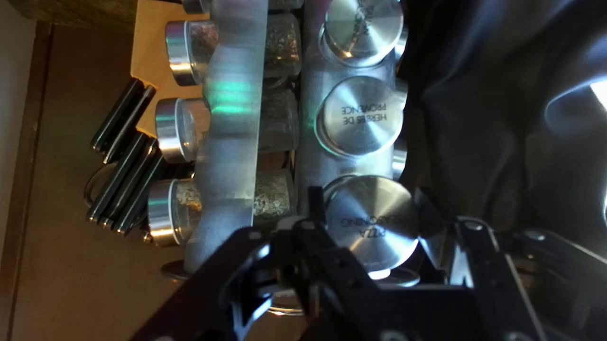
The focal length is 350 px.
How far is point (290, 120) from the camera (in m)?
0.20
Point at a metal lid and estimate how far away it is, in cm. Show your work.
Position in the image: (363, 22)
Edge pixels: (324, 33), (400, 33)
Span in pixels = 400 - 324 = 76 px
Actual span ≈ 4.0 cm
Depth = focal length * actual span / span in pixels = 350 * 4.0 / 76 = 18.4 cm
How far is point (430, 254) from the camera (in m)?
0.15
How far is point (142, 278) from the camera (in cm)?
50.1
